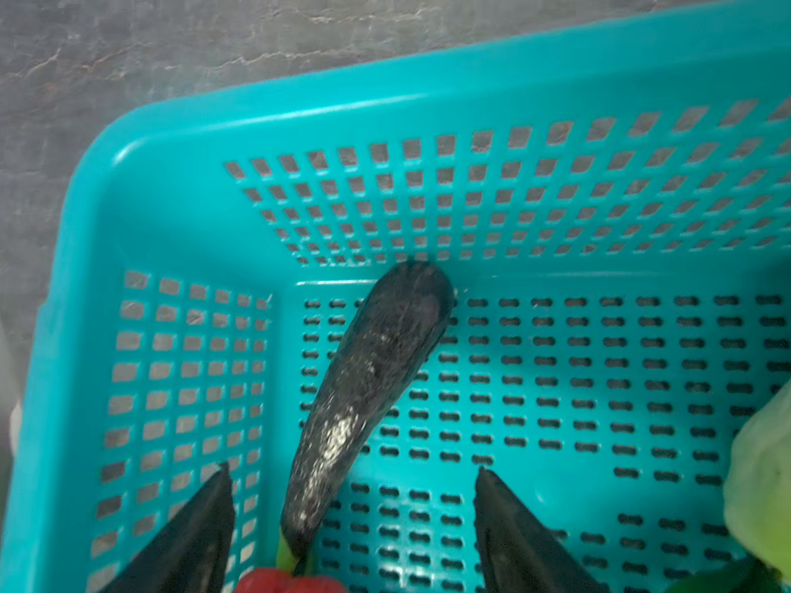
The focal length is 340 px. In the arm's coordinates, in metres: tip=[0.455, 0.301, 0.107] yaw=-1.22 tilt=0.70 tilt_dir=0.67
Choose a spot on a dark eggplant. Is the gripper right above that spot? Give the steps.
Dark eggplant: pixel (366, 381)
Where the gripper would land: (392, 431)
Offset right in the picture ≈ -0.006 m
Offset up in the picture ≈ 0.025 m
Picture right, in the arm's axes = (cos(yaw), sin(yaw)) = (cos(-1.22), sin(-1.22)) = (0.344, -0.939)
Picture up, in the arm's axes = (-sin(yaw), cos(yaw)) = (0.939, 0.344)
Move = offset right × picture right + offset up × picture up = -0.006 × (0.344, -0.939) + 0.025 × (0.939, 0.344) = (0.021, 0.014) m
Goal = tip + move = (0.455, 0.301) + (0.021, 0.014) = (0.476, 0.315) m
Length of the move = √(0.021² + 0.014²) = 0.025 m
Lined up (within 0.02 m)? 0.025 ≥ 0.02, so no
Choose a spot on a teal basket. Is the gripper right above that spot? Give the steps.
Teal basket: pixel (335, 80)
Where the gripper would land: (392, 431)
Offset right in the picture ≈ 0.000 m
Offset up in the picture ≈ 0.108 m
Picture right, in the arm's axes = (cos(yaw), sin(yaw)) = (cos(-1.22), sin(-1.22)) = (0.344, -0.939)
Picture up, in the arm's axes = (-sin(yaw), cos(yaw)) = (0.939, 0.344)
Move = offset right × picture right + offset up × picture up = 0.000 × (0.344, -0.939) + 0.108 × (0.939, 0.344) = (0.101, 0.037) m
Goal = tip + move = (0.455, 0.301) + (0.101, 0.037) = (0.556, 0.338) m
Length of the move = √(0.101² + 0.037²) = 0.108 m
Lined up (within 0.02 m)? 0.108 ≥ 0.02, so no
